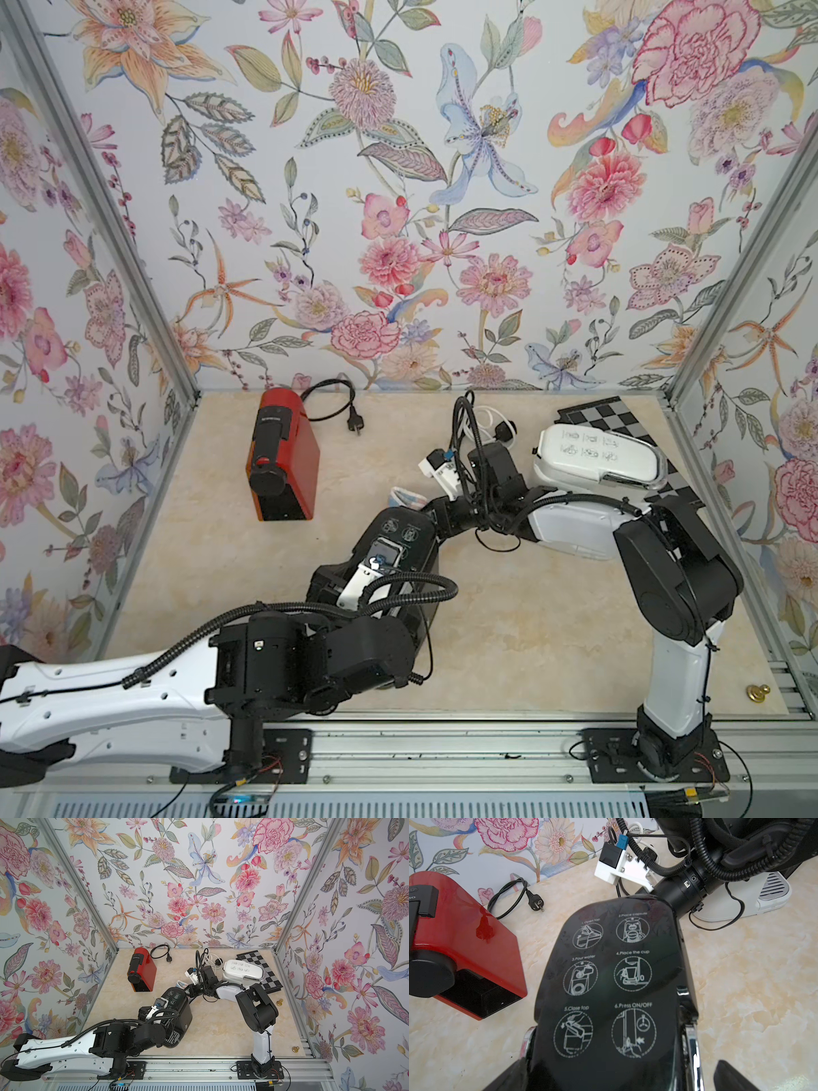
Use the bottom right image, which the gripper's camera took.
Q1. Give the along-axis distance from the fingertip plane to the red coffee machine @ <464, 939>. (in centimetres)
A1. 22.1 centimetres.

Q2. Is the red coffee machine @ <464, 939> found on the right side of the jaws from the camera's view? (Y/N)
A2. N.

